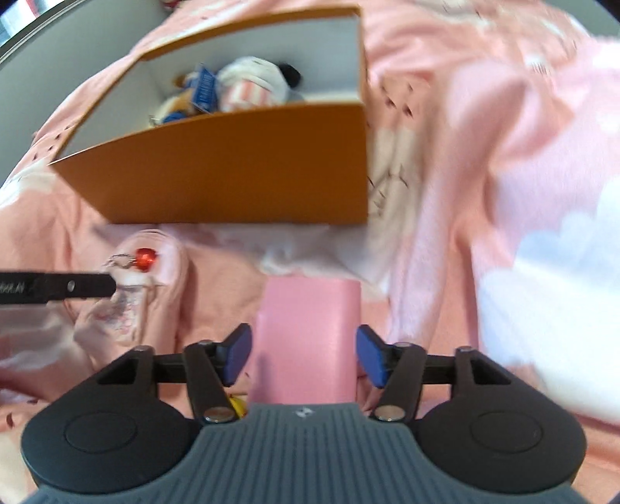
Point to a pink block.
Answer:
(310, 333)

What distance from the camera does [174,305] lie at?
0.203m

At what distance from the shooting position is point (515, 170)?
0.141 metres

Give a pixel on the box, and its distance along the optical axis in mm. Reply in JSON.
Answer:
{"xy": [233, 167], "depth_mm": 184}

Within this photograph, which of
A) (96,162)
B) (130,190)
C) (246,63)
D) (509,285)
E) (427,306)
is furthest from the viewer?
(246,63)

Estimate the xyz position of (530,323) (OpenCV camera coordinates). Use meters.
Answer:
(0.114, 0.032, 0.112)

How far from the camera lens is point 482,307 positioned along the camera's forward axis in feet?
0.470

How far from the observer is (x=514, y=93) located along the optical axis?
0.135 metres

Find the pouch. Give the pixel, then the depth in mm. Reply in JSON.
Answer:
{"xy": [132, 295], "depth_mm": 191}

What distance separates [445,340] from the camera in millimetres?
162

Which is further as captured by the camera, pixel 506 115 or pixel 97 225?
pixel 97 225

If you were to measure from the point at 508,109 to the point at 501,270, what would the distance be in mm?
111

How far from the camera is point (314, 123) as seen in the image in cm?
14.5

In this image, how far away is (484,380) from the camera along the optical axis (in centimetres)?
7.0

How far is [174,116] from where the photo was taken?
0.259 meters

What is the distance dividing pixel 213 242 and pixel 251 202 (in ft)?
0.186

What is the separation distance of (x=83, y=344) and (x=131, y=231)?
0.141 m

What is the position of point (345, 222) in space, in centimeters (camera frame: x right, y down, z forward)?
(3.2, -3.0, 23.1)

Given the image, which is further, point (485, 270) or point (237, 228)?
point (237, 228)

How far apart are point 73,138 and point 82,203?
11.1cm
